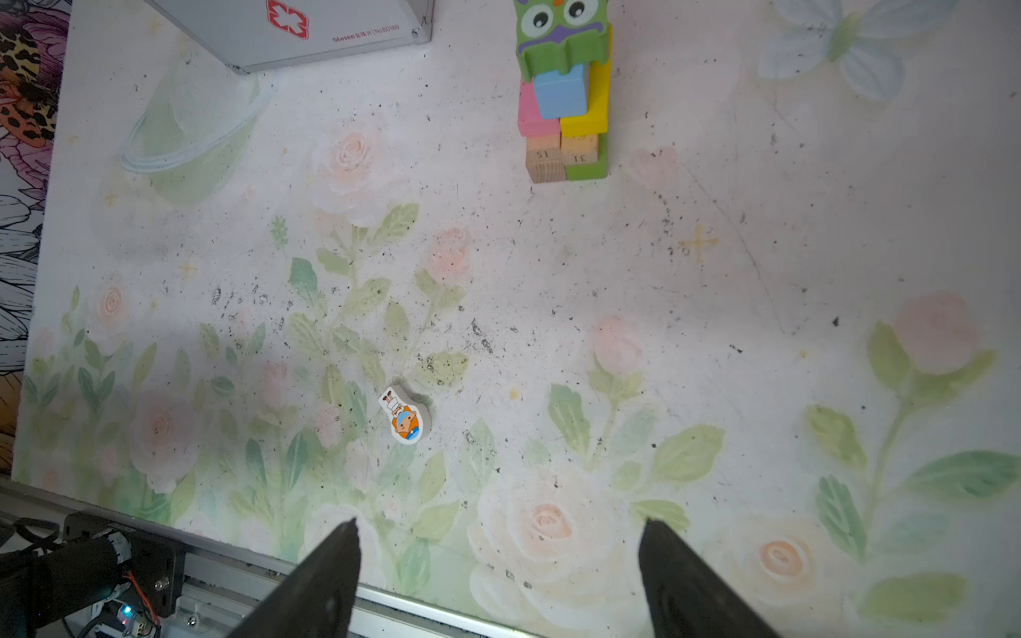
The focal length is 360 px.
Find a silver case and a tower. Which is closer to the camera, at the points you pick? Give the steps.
Silver case: at (287, 27), depth ≈ 33.8 cm
Tower: at (564, 88), depth ≈ 20.9 cm
Depths: 20.9 < 33.8
Closer to the camera: tower
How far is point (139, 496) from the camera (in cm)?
41.6
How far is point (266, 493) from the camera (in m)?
0.360
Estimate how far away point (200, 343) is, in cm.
40.2
